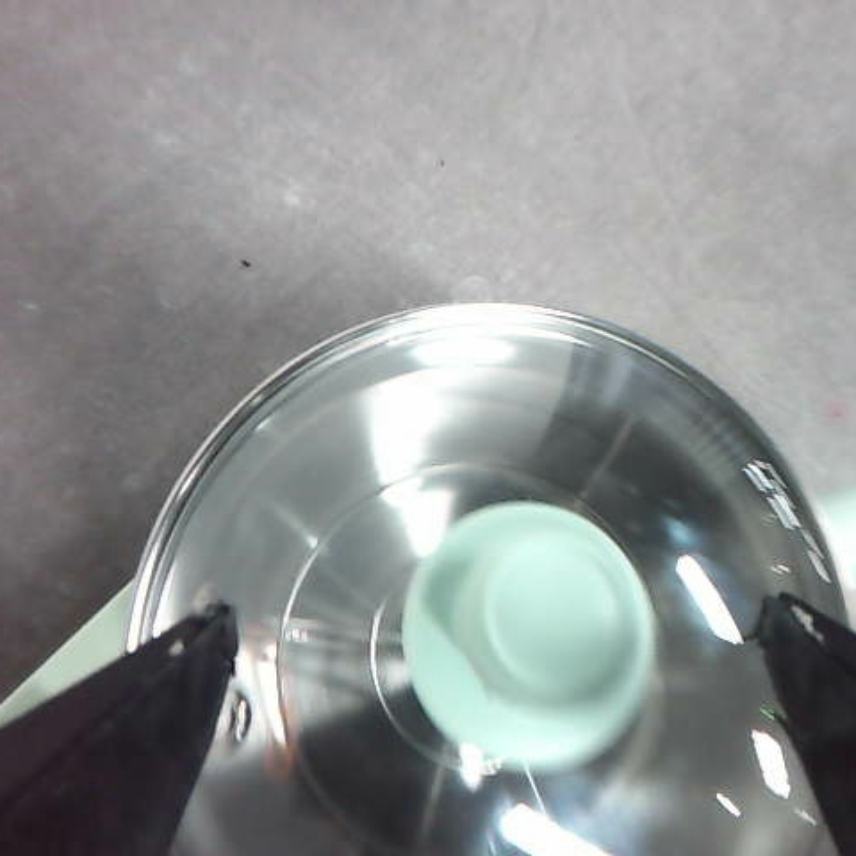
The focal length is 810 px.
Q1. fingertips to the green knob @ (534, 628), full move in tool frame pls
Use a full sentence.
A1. The move that takes the tool tip to the green knob @ (534, 628), in its own frame, is 0.4 cm right, 0.8 cm down and 1.0 cm forward.

